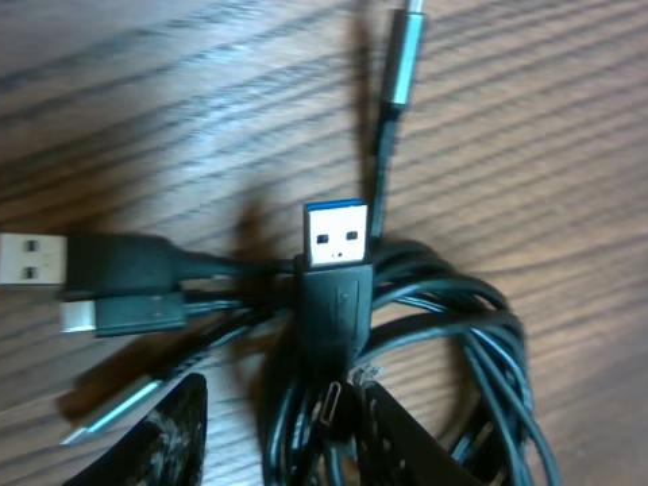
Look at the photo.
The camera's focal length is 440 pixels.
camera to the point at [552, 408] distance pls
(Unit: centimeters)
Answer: 20.3cm
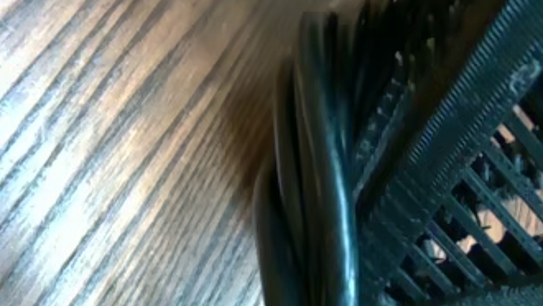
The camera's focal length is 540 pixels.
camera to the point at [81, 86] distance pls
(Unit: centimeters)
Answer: 12.8cm
